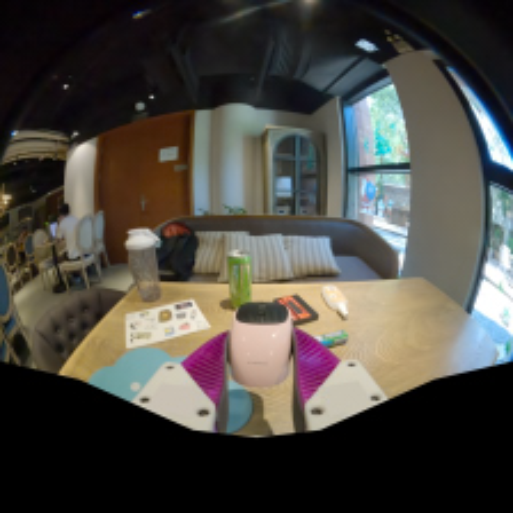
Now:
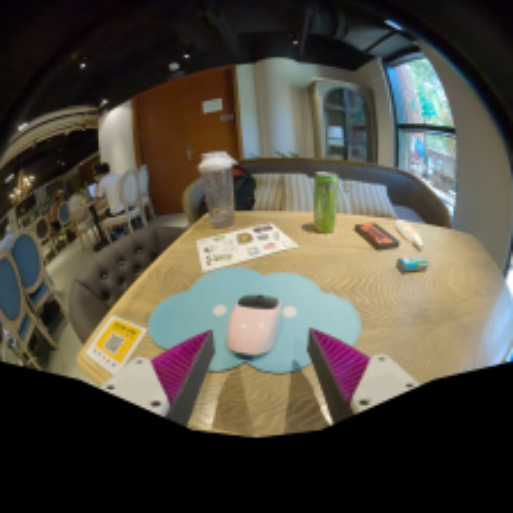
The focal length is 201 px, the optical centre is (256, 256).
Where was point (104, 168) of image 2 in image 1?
[65, 209]
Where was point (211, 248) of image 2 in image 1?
[136, 325]
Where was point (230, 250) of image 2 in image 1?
[150, 328]
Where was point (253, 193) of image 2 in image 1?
[194, 253]
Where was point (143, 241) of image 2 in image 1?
[88, 301]
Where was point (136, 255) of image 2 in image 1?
[83, 314]
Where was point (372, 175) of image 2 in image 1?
[314, 228]
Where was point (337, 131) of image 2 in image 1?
[286, 182]
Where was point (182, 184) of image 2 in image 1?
hidden
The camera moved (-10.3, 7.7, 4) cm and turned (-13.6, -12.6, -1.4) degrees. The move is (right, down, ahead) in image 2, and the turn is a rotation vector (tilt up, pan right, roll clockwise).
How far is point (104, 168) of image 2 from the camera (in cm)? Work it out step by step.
Same point in image 1: (65, 209)
Lens distortion: too large to triangulate
Estimated depth ≈ 184.6 cm
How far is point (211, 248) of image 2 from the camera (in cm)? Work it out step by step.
Same point in image 1: (136, 325)
Lens distortion: too large to triangulate
Estimated depth ≈ 47.1 cm
